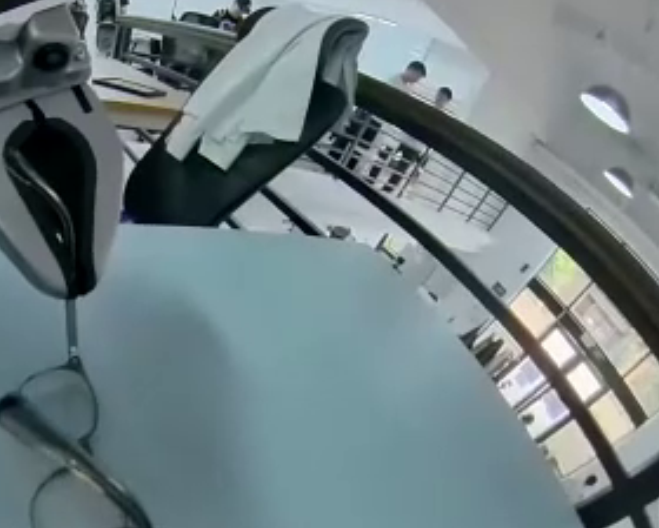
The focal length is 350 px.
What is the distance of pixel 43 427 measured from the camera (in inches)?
5.66

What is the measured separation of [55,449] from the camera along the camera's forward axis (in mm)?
139

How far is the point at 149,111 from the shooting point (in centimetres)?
93.2

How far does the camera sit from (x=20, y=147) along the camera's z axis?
5.39 inches

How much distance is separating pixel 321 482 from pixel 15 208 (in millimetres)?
263

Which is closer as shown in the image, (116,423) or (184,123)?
(116,423)

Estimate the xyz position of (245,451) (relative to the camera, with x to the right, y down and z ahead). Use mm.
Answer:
(-49, 127, 220)

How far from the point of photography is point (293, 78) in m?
0.675

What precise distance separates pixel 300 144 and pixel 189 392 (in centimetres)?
52.7

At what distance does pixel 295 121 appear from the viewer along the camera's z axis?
2.160ft

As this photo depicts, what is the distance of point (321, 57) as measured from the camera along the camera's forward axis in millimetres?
685

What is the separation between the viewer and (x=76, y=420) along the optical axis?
0.161 meters

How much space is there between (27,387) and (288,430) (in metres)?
0.196

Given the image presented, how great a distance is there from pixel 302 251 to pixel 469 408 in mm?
301

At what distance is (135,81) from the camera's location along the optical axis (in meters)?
1.136

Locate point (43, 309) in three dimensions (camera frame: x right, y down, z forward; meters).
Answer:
(-0.213, 0.025, 0.212)

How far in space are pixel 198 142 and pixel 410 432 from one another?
2.309 feet

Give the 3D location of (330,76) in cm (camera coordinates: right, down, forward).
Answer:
(2.3, -35.3, 70.9)

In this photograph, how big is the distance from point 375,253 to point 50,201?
0.590 m

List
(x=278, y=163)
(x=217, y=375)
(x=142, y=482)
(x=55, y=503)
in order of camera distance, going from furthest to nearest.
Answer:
(x=278, y=163)
(x=217, y=375)
(x=142, y=482)
(x=55, y=503)

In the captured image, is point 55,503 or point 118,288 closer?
point 55,503

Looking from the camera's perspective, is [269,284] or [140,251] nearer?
[140,251]

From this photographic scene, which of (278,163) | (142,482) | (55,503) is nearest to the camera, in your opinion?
(55,503)
